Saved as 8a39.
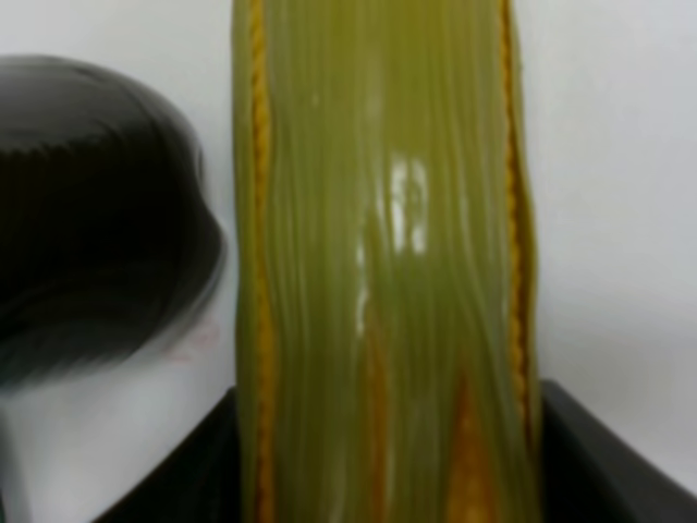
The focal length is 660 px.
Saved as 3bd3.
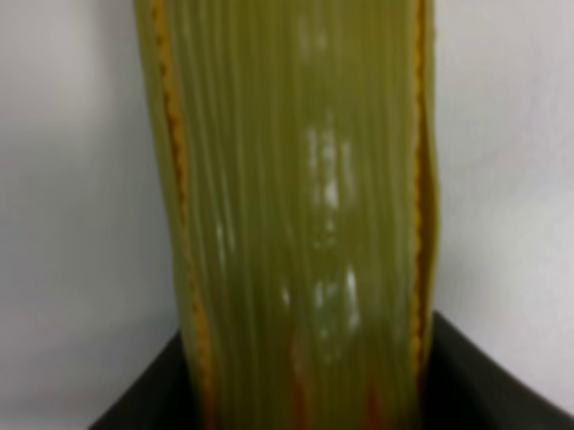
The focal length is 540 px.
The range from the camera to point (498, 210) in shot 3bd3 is 0.111m.
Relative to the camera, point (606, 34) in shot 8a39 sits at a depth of 0.123m.
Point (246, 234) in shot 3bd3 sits 0.077m from the camera.
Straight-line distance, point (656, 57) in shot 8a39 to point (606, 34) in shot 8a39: 0.010m.
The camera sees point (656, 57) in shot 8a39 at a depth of 0.121m.
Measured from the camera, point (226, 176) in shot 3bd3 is 0.076m away.
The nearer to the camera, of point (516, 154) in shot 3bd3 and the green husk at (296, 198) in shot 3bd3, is the green husk at (296, 198) in shot 3bd3.
